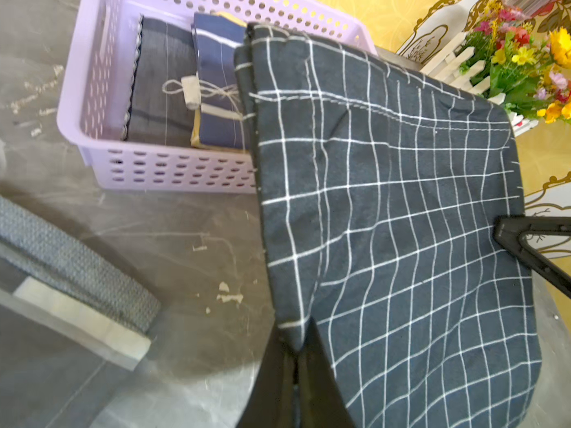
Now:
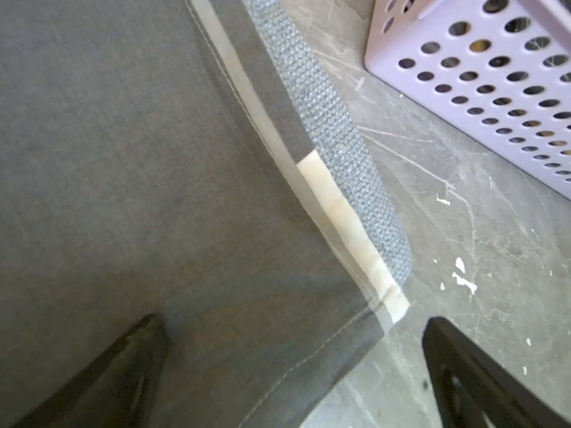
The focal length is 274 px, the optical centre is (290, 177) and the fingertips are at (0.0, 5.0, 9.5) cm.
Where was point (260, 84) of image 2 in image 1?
out of view
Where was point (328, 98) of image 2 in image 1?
[44, 234]
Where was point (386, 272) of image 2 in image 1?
[122, 329]
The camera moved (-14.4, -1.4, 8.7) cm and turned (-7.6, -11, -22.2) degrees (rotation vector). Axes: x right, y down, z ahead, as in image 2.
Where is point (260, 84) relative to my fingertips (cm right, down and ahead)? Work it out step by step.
In image 1: out of view, so can't triangulate
Depth by eye ≈ 11.0 cm
Right of the camera ≈ -1.2 cm
Down from the camera ≈ -3.5 cm
From the fingertips = (right, down, depth) − fingertips = (-1.2, -3.5, 11.0) − (0.0, 5.0, 9.5) = (-1.2, -8.5, 1.5) cm
Between the fingers? no
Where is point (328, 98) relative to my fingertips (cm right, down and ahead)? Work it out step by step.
In image 1: (44, 234)
Lens distortion: small
Without the rotation = (44, 234) rotated by (7.6, 11, 22.2) degrees = (128, 118)
Shift in x = 128 − 328 = -200 px
Pixels from centre = 128 − 290 = -162 px
Depth = (focal length × move right − pixels from centre × move ahead) ÷ shift = (274 × (-14.4) − (-162) × 8.7) ÷ (-200) = (-3945.6 − (-1409.4)) ÷ (-200) = -2536.2 ÷ (-200) = 12.7 cm
Right of the camera ≈ 1.8 cm
Down from the camera ≈ -3.4 cm
From the fingertips = (right, down, depth) − fingertips = (1.8, -3.4, 12.7) − (0.0, 5.0, 9.5) = (1.8, -8.4, 3.2) cm
Between the fingers? no
